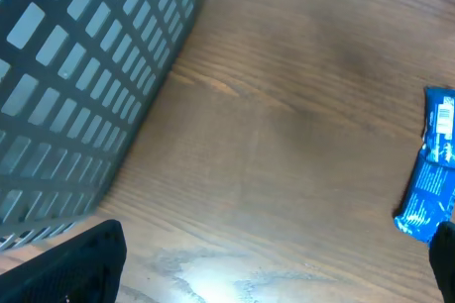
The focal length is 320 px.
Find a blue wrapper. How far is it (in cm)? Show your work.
Position in the image: (439, 167)
Edges: (418, 239), (454, 90)
Span in the image = sqrt((454 - 418)^2 + (239 - 90)^2) = 153 px
Physical span ≈ 18.8 cm
Depth = focal length * physical span / span in the image = 320 * 18.8 / 153 = 39.3 cm
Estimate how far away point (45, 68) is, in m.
0.203
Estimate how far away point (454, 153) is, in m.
0.379
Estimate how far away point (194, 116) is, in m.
0.414
